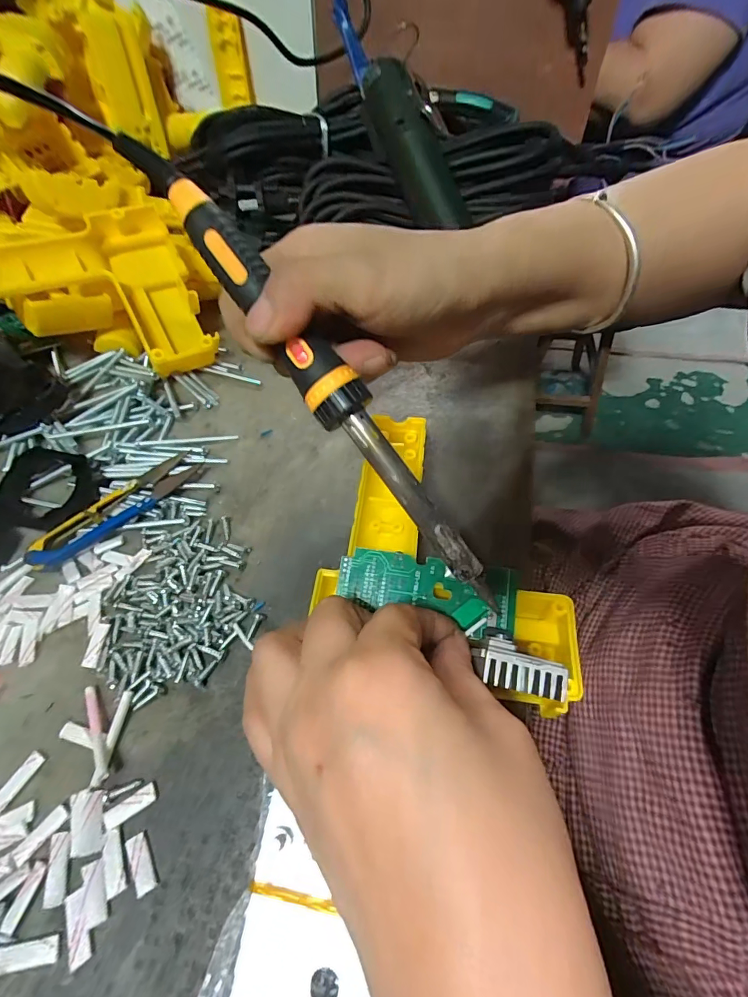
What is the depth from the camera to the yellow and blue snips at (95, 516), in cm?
25.6
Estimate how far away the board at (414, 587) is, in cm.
20.2
